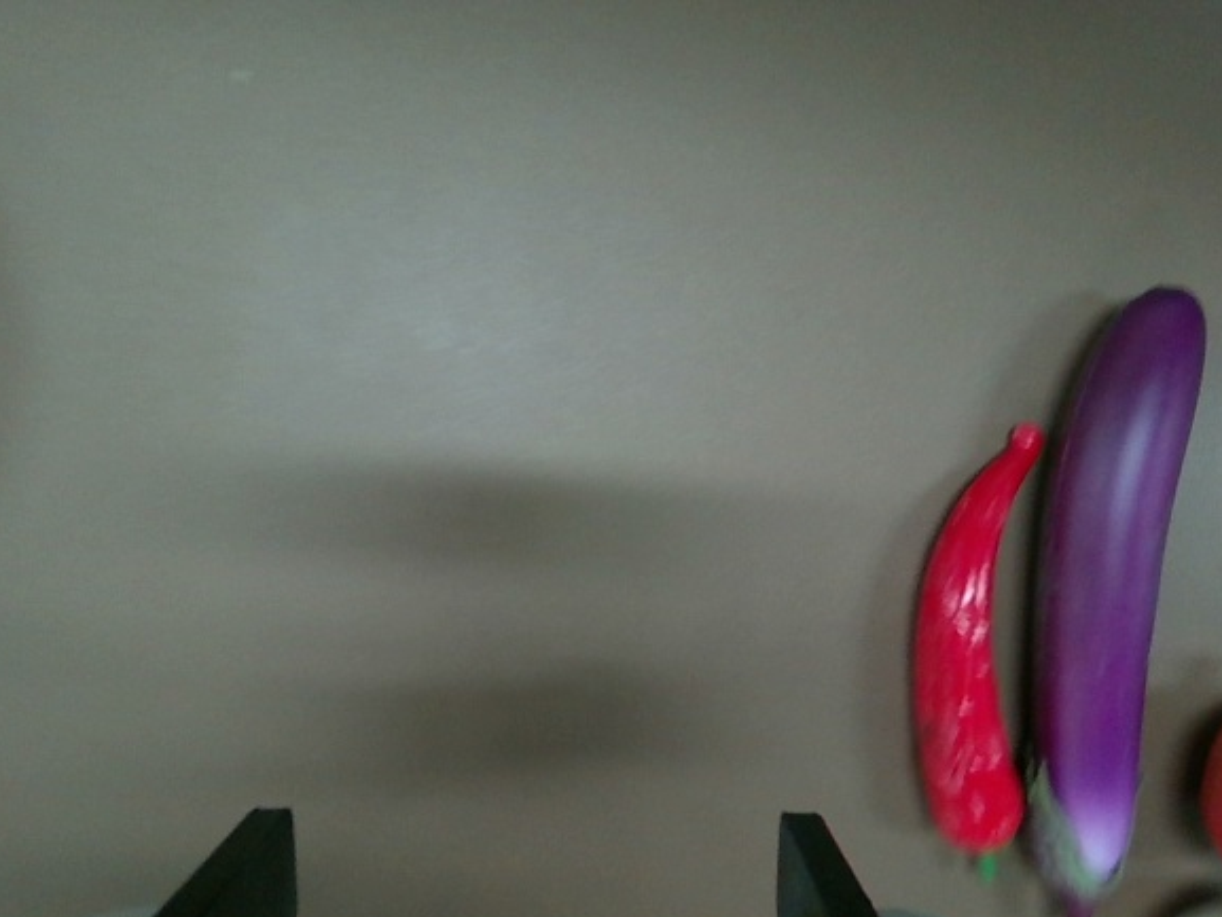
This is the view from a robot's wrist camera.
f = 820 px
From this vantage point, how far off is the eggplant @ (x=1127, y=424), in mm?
278 mm.
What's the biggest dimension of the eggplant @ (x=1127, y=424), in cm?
It comes to about 22.7 cm.
